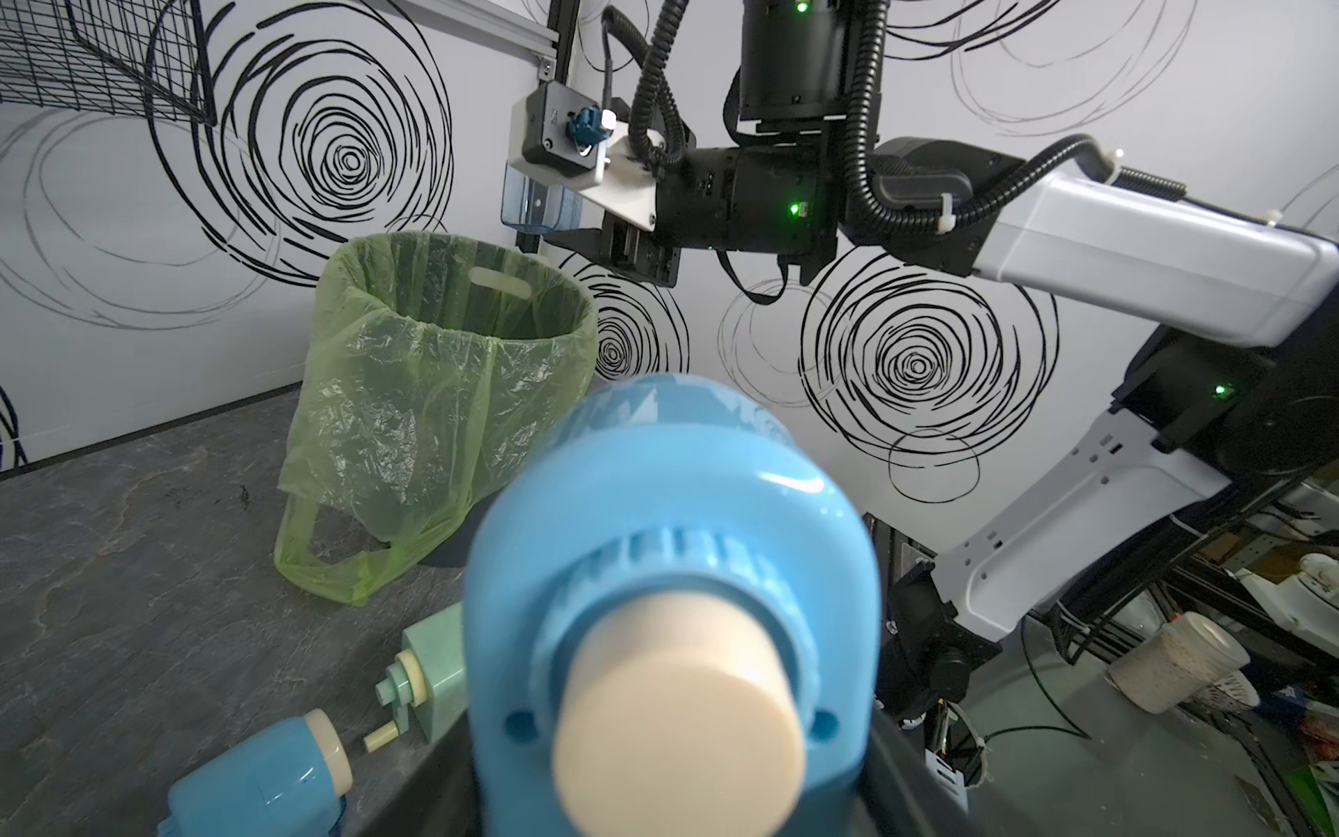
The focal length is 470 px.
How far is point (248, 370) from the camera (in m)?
0.553
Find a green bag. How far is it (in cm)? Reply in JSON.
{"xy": [495, 315], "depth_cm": 48.2}
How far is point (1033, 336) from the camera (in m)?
0.587
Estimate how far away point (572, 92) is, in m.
0.233
